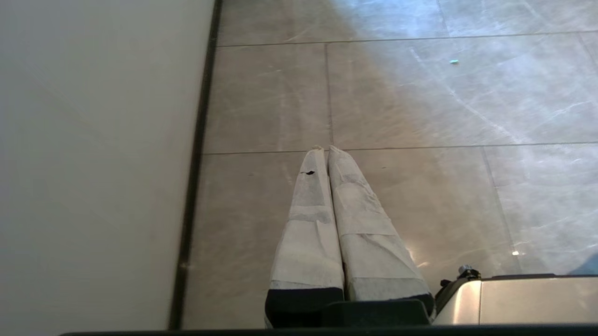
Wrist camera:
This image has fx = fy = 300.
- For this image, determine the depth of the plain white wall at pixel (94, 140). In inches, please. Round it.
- 17 inches
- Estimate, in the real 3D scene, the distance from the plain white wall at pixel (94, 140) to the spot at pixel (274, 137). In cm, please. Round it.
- 48 centimeters
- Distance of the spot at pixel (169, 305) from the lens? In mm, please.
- 636 millimeters
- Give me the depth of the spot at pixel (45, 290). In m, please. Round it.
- 0.35 meters
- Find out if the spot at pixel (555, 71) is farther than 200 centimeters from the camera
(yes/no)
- no
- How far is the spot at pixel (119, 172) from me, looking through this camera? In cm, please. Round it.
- 49 centimeters
